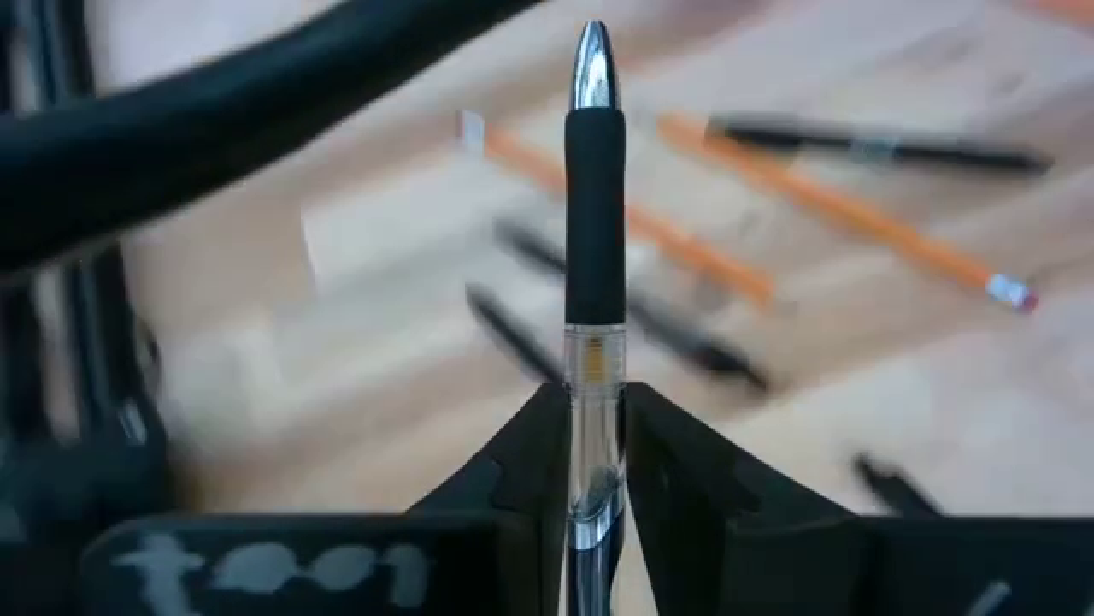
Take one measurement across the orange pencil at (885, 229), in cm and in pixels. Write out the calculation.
Actual size ≈ 18.3 cm
Endpoints: (658, 120), (1036, 301)
Apparent size = √((1036 − 658)² + (301 − 120)²) = 419 px
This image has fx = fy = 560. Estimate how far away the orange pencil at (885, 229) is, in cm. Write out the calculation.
Depth = focal length × actual size / apparent size = 560 × 18.3 / 419 = 24.5 cm
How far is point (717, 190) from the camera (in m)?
0.265
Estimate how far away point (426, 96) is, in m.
0.302
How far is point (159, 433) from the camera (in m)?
0.271
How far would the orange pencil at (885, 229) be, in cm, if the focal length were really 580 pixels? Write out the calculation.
Depth = focal length × actual size / apparent size = 580 × 18.3 / 419 = 25.3 cm
